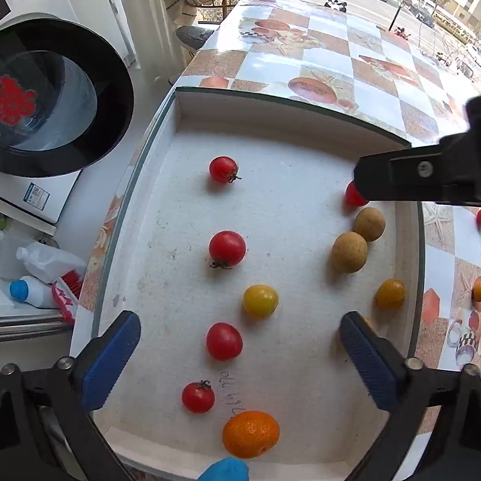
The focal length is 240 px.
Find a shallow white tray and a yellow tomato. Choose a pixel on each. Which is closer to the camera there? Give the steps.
Shallow white tray: at (314, 127), depth ≈ 17.7 cm
Yellow tomato: at (260, 301), depth ≈ 13.9 cm
Comparison: 13.9 < 17.7
Closer: yellow tomato
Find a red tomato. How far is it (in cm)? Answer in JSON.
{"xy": [224, 340], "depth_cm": 13.2}
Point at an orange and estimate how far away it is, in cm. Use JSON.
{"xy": [250, 434], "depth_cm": 10.7}
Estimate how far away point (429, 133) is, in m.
0.201
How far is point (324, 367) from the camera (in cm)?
14.5
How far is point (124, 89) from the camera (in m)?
0.356
